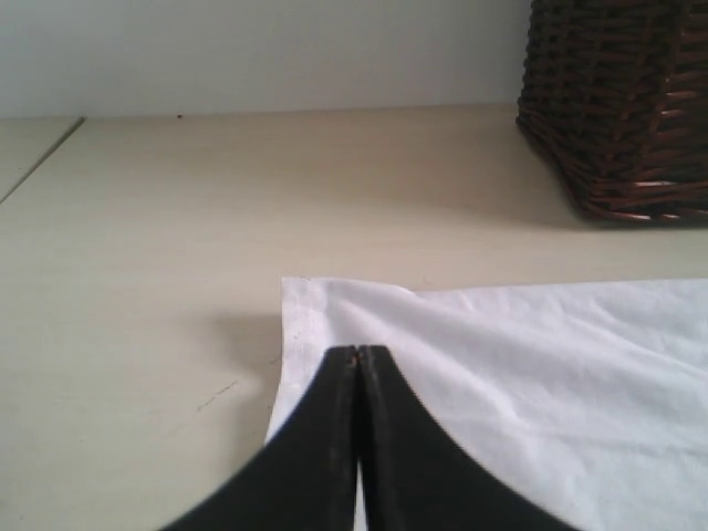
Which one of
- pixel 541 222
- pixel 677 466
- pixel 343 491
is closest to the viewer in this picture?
pixel 343 491

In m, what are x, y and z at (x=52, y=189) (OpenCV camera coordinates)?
(-0.290, -0.050, 0.532)

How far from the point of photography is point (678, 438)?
273 mm

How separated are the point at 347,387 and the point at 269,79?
594 mm

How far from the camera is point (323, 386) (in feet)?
0.314

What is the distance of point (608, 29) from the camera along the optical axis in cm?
39.5

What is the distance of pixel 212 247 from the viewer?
0.443 m

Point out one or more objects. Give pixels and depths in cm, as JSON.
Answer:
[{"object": "shirt", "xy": [531, 377], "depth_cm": 30.8}, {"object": "basket", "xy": [625, 100], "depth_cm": 38.6}]

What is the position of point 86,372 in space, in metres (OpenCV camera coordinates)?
(-0.163, 0.081, 0.338)

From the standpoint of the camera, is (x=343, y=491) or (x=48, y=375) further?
(x=48, y=375)

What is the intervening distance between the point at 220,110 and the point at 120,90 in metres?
0.118

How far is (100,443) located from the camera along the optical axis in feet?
0.972

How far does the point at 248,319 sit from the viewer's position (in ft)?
1.215

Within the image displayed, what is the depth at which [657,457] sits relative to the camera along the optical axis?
0.265 m

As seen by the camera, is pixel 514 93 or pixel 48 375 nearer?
pixel 48 375

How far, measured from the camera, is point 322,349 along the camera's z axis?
1.100ft

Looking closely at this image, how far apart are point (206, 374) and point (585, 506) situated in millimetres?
215

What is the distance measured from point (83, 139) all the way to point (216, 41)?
0.188m
